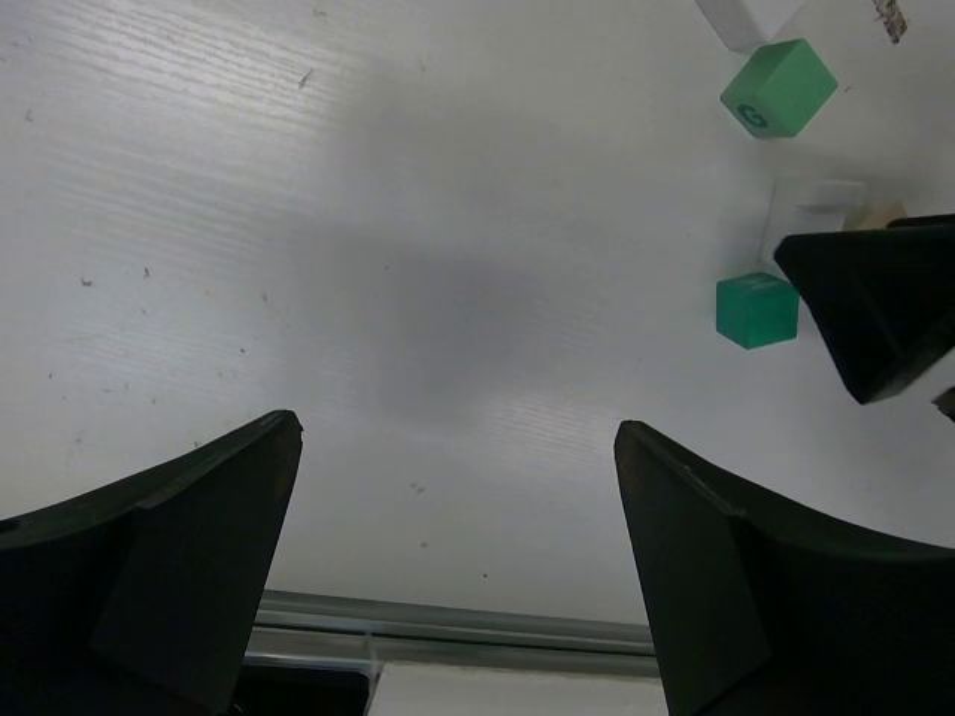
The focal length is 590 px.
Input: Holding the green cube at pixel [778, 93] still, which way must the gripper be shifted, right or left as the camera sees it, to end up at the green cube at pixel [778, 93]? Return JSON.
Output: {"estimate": "right"}
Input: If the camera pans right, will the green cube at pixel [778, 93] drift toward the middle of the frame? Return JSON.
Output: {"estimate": "yes"}
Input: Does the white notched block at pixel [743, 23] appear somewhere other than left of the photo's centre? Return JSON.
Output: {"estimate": "yes"}
